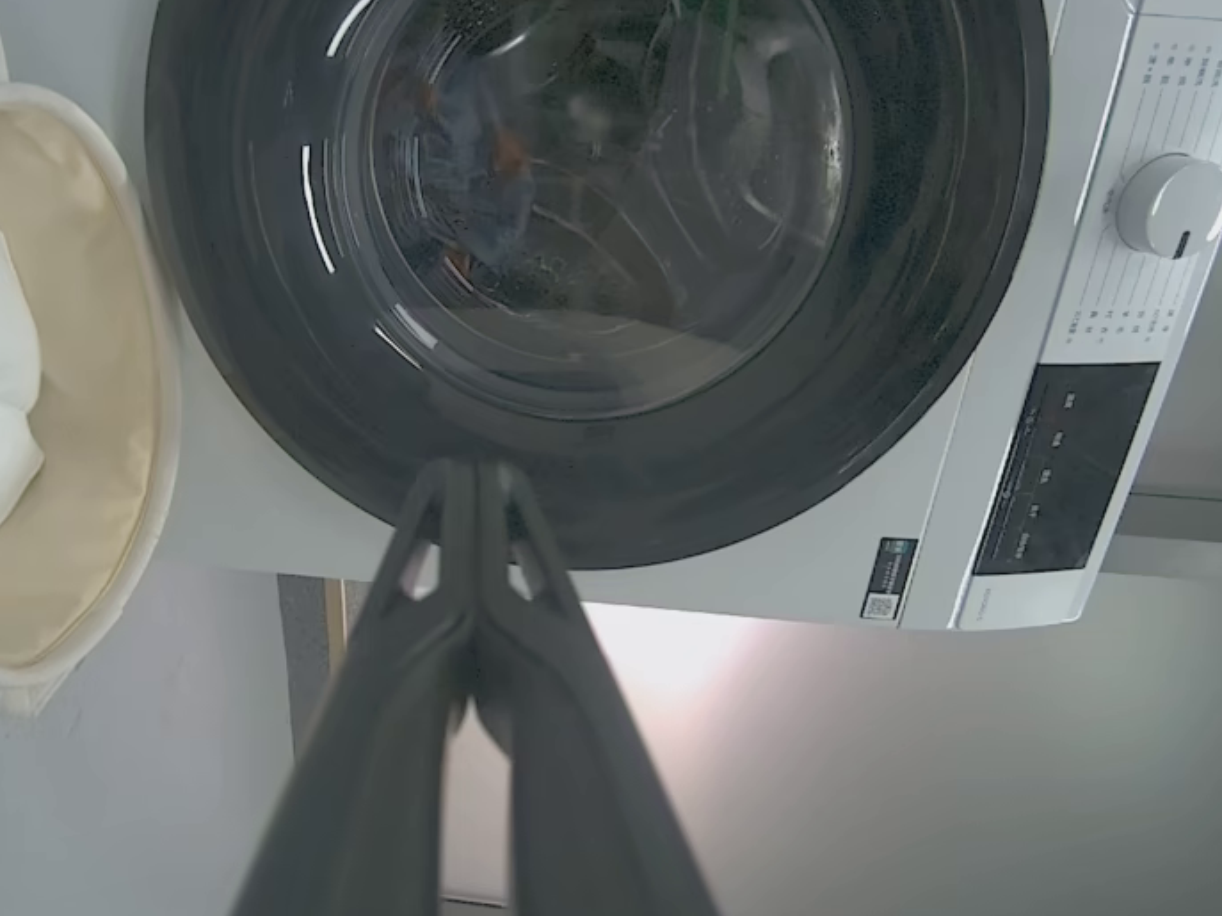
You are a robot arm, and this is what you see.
Question: Would the centre of the photo get closer to the white dial near (1178, 191) if the white dial near (1178, 191) were nudged slightly leftward? Format: JSON
Answer: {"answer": "yes"}

Question: If the white dial near (1178, 191) were pushed directly away from the centre of the photo, which way would it move in the image, right or left? Format: JSON
Answer: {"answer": "right"}

